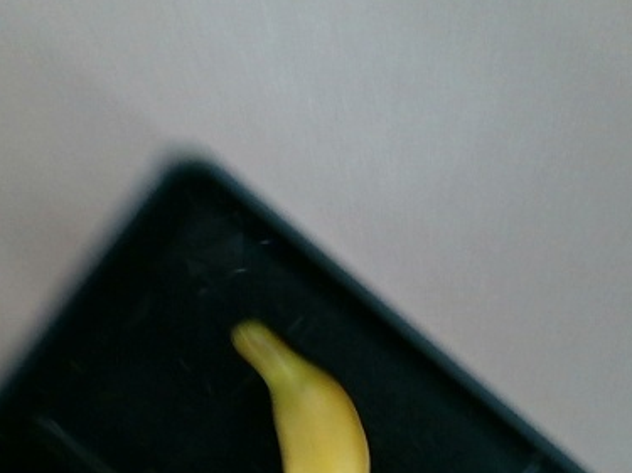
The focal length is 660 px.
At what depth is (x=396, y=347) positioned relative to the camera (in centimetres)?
30.7

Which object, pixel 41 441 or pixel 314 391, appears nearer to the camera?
pixel 314 391

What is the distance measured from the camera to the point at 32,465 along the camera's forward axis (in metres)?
0.304

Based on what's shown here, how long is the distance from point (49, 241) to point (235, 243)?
0.287 feet

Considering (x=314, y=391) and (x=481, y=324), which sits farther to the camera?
(x=481, y=324)

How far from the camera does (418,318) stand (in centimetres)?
30.7

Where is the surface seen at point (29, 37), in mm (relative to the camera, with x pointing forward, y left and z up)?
(289, 128, 89)

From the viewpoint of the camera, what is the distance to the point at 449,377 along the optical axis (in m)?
0.310

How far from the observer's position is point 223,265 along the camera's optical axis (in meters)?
0.300

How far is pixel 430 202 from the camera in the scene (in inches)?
11.91

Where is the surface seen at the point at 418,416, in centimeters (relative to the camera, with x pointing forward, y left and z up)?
(31.1, -4.9, -8.6)

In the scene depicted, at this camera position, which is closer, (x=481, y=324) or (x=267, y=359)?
(x=267, y=359)

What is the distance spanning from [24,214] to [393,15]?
18.8cm

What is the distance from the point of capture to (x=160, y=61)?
29.2 cm

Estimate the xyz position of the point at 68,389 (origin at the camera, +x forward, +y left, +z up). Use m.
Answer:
(0.301, 0.120, -0.074)

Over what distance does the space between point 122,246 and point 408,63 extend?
5.95 inches

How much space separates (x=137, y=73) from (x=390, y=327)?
6.40 inches

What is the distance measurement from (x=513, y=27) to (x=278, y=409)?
0.631 feet

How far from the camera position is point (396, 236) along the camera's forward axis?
0.995 ft

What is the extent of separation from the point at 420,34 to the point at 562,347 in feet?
0.507

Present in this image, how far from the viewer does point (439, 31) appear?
29.7cm
